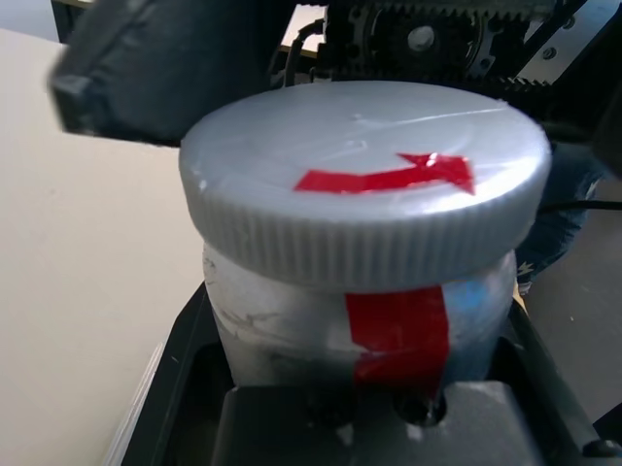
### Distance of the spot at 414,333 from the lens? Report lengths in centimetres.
Roughly 6.2 cm.

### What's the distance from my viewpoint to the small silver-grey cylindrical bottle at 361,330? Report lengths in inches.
Approximately 2.4 in.

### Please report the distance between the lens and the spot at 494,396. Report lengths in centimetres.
I'd say 6.0 cm.

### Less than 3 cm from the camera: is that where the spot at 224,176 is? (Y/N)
N

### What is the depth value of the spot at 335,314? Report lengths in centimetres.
Approximately 6.2 cm.

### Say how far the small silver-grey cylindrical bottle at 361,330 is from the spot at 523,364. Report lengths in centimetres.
~3.7 cm

